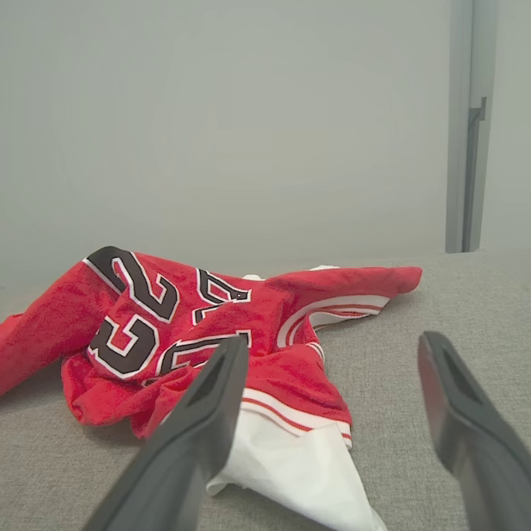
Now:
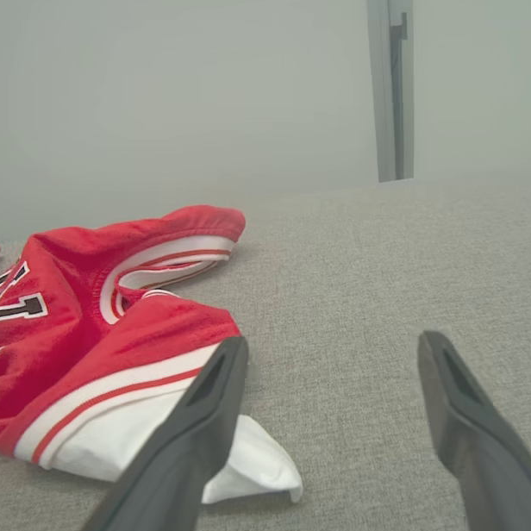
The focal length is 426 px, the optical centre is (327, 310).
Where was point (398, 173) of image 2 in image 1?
[464, 246]
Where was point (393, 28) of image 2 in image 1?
[472, 110]
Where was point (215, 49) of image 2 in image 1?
[307, 119]
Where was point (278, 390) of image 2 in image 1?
[370, 453]
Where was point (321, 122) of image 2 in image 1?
[396, 189]
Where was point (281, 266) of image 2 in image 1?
[367, 332]
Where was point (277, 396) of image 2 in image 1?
[370, 459]
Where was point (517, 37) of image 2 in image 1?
out of view
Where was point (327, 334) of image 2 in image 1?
[413, 403]
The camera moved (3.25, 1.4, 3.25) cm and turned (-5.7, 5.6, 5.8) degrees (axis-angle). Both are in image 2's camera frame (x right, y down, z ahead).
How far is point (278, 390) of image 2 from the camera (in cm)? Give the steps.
In image 1: (370, 453)
Lens distortion: small
With the camera's turn undone = (370, 453) rotated by (5.7, -5.6, -5.8) degrees = (339, 404)
Parallax in x = 339 - 278 = 61 px
Pixels from centre = 339 - 327 = 12 px
Depth = (focal length * move right - pixels from centre * move ahead) / parallax = (426 * 3.25 - 12 * 3.25) / 61 = (1384.5 - 39) / 61 = 1345.5 / 61 = 22.1 cm
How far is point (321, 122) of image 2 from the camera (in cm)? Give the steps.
In image 1: (396, 189)
Lens distortion: small
With the camera's turn undone = (396, 189) rotated by (5.7, -5.6, -5.8) degrees = (340, 139)
Parallax in x = 340 - 321 = 19 px
Pixels from centre = 340 - 327 = 13 px
Depth = (focal length * move right - pixels from centre * move ahead) / parallax = (426 * 3.25 - 13 * 3.25) / 19 = (1384.5 - 42.25) / 19 = 1342.25 / 19 = 70.6 cm
